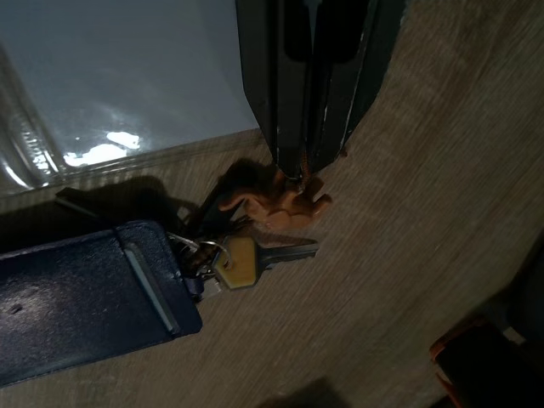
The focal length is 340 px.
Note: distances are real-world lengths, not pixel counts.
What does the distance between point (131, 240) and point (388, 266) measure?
0.141 meters

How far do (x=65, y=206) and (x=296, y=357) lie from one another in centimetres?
16.9

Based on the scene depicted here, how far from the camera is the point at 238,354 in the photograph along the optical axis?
0.649 feet

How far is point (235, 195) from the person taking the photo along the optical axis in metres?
0.118

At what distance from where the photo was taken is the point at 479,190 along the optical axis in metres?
0.176

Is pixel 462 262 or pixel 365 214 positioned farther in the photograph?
pixel 462 262

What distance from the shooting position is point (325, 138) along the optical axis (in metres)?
0.081

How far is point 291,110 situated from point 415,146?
0.091 m

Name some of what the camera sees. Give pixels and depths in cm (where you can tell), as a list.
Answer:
- keys [246,246]: 13.3 cm
- clear plastic sleeve [110,76]

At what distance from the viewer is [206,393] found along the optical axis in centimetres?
21.1

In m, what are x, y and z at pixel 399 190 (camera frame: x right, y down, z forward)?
(0.058, -0.009, 0.158)

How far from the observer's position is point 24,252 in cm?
10.6

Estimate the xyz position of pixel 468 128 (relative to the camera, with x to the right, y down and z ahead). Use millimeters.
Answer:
(85, -36, 147)

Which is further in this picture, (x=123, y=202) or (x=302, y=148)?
(x=123, y=202)

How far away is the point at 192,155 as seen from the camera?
11.3 cm

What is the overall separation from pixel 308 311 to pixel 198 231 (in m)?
0.096

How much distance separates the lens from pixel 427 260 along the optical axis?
7.90 inches

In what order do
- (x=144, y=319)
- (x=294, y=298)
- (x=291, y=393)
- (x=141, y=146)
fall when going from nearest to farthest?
(x=141, y=146) < (x=144, y=319) < (x=294, y=298) < (x=291, y=393)
